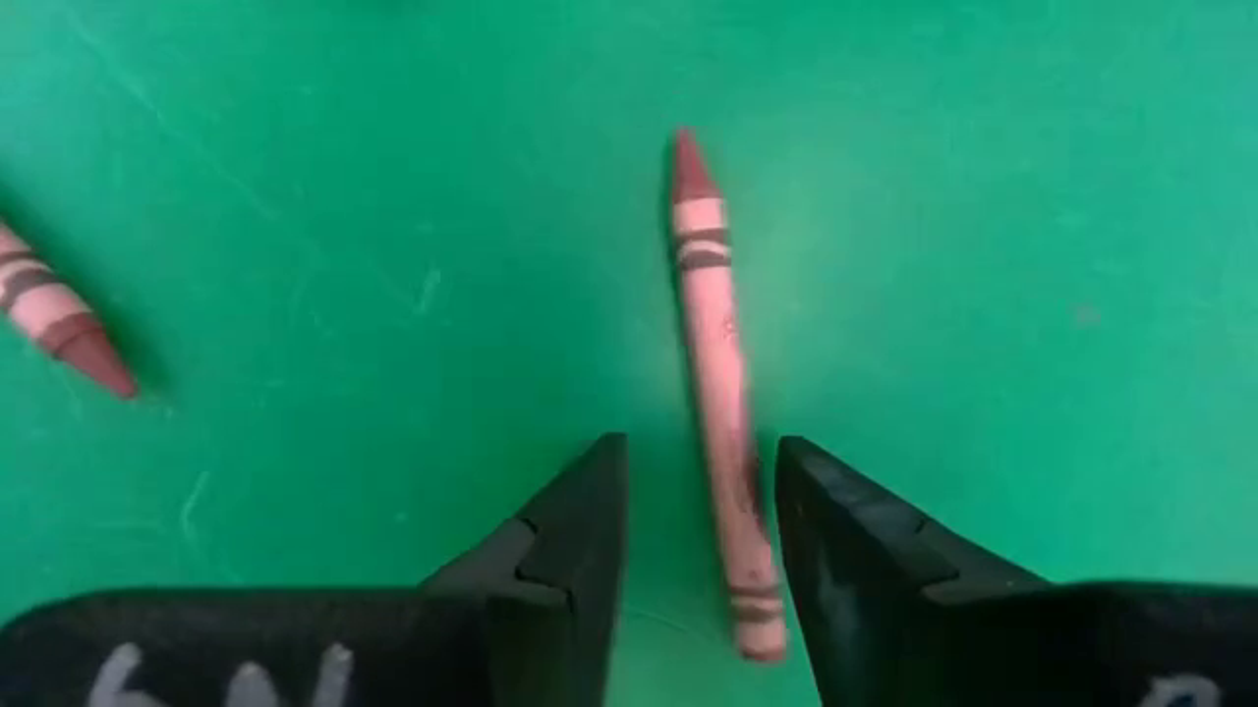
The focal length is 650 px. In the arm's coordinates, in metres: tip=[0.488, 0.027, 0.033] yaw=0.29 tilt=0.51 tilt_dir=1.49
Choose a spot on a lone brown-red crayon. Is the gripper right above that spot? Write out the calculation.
Lone brown-red crayon: pixel (712, 374)
Where the gripper would land: (687, 464)
Offset right in the image: about 0.003 m
Offset up in the image: about 0.016 m
Image right, in the arm's axes = (cos(yaw), sin(yaw)) = (cos(0.29), sin(0.29)) = (0.958, 0.286)
Image up, in the arm's axes = (-sin(yaw), cos(yaw)) = (-0.286, 0.958)
Move = offset right * image right + offset up * image up = 0.003 * (0.958, 0.286) + 0.016 * (-0.286, 0.958) = (-0.002, 0.016) m
Target = tip + move = (0.488, 0.027) + (-0.002, 0.016) = (0.486, 0.043) m
Distance to move = sqrt((-0.002)^2 + 0.016^2) = 0.016 m
Lined up (within 0.02 m)? 0.016 < 0.02, so yes
